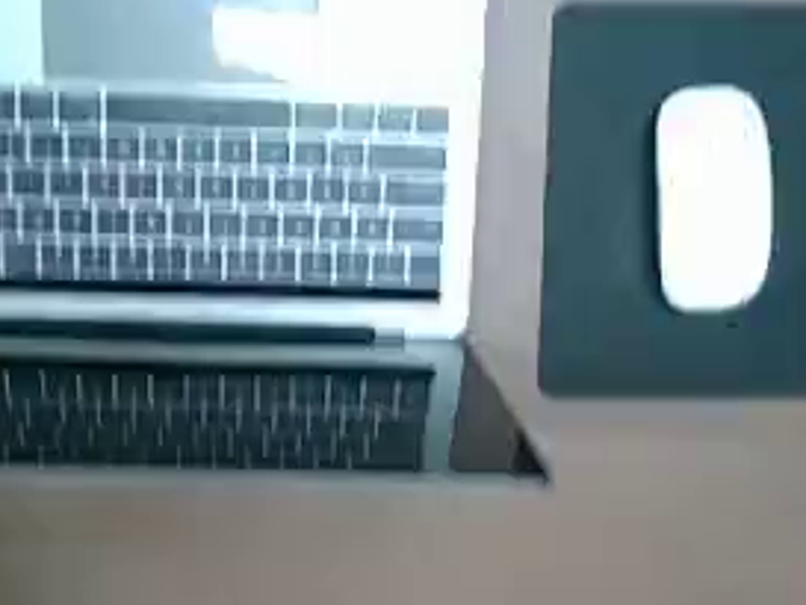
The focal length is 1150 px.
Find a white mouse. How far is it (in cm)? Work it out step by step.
Location: (710, 137)
Endpoints: (714, 87), (714, 311)
Span in pixels = 311 − 87 = 224 px
Actual span ≈ 11.5 cm
Distance = focal length × actual span ÷ span in pixels = 1150 × 11.5 ÷ 224 = 59.0 cm
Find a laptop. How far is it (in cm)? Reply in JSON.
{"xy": [178, 125], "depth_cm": 57.9}
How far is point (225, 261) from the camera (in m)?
0.594
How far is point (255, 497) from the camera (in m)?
0.625
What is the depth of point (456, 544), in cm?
63.5
